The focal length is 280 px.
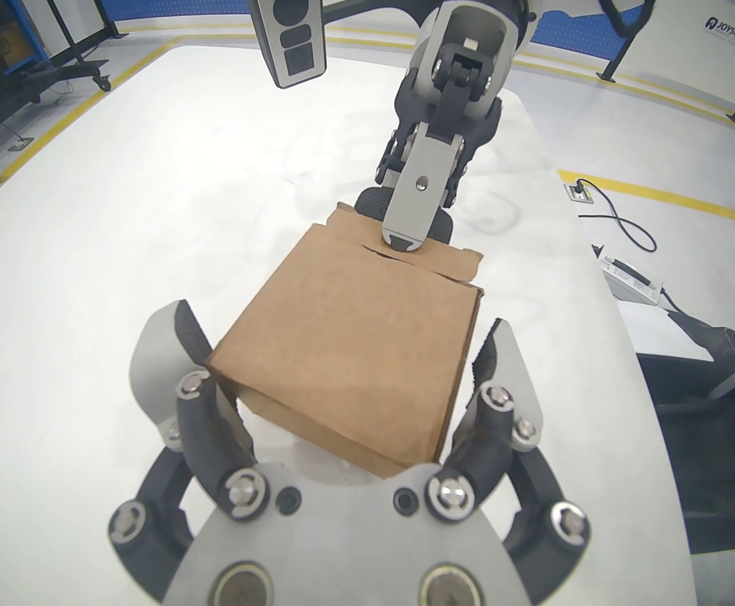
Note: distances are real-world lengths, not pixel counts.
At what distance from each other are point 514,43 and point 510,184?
202 millimetres

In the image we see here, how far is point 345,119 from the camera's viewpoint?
1.114ft

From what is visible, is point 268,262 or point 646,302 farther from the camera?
point 646,302

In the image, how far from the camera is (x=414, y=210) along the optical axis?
0.13 m

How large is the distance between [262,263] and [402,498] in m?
0.19

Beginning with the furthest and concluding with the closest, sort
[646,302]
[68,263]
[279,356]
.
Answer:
[646,302] → [68,263] → [279,356]

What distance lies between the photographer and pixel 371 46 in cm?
214.3

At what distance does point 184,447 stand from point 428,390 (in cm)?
7.4

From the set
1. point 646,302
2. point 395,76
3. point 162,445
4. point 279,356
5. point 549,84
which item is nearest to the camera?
point 279,356

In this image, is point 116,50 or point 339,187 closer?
point 339,187

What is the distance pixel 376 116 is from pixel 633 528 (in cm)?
44.9

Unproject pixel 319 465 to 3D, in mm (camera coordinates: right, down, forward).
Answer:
(-17, 87, 150)

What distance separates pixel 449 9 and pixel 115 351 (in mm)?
264

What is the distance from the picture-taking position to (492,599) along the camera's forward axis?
4.3cm

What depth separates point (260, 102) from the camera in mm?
347

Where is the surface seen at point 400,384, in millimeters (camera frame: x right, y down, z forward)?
(17, 26, 94)

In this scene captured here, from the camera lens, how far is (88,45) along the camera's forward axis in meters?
2.04

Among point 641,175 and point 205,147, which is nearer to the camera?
point 205,147

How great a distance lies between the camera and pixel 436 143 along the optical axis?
0.403ft

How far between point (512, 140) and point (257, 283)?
1.235 ft

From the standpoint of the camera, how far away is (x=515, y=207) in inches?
10.97

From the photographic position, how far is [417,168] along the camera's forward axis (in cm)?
12.6

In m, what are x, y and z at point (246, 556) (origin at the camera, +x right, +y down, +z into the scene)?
(-0.020, 0.047, 0.049)
